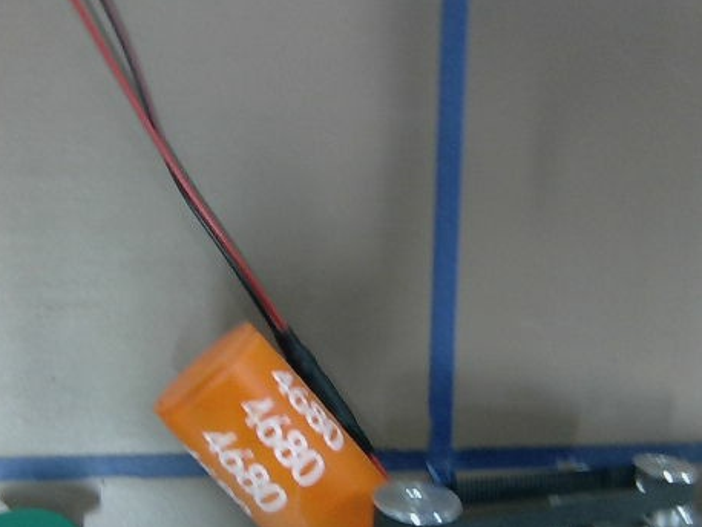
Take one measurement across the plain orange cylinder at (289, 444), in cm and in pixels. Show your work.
Actual size ≈ 4.3 cm
Edges: (230, 496), (326, 412)
Size in the image = √((326 − 230)² + (496 − 412)²) = 128 px
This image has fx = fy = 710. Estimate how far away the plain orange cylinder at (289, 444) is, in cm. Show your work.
Distance = focal length × actual size ÷ size in the image = 710 × 4.3 ÷ 128 = 23.9 cm
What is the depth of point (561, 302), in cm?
28.1
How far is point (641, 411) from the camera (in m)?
0.293
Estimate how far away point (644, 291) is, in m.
0.283
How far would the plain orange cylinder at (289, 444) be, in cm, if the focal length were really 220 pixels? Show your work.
Distance = focal length × actual size ÷ size in the image = 220 × 4.3 ÷ 128 = 7.4 cm
